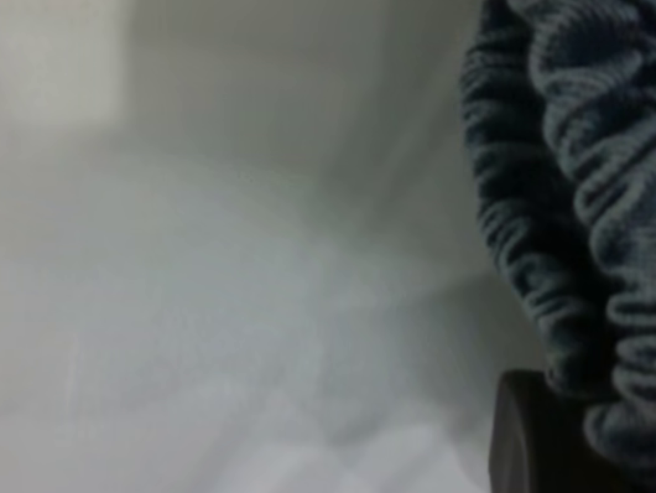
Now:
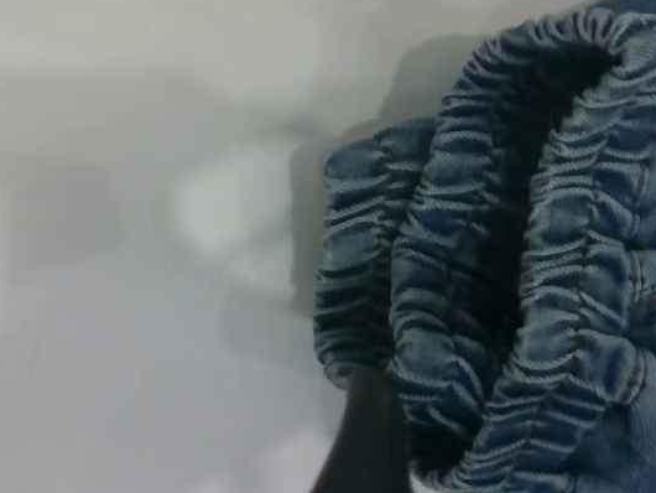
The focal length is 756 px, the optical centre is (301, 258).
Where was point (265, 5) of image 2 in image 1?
out of view
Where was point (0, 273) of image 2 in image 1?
out of view
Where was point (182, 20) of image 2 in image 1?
out of view
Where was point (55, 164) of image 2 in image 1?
out of view
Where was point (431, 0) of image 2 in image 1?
out of view
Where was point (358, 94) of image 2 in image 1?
out of view
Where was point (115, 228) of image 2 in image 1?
out of view
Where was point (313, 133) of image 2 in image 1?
out of view
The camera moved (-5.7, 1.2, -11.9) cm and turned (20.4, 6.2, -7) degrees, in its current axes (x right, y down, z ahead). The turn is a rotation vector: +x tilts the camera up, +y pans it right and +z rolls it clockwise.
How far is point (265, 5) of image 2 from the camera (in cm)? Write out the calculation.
Same point in image 1: out of view, so can't triangulate
Depth ≈ 22.4 cm
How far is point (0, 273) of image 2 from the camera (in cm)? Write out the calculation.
Same point in image 1: out of view, so can't triangulate
Depth ≈ 21.1 cm
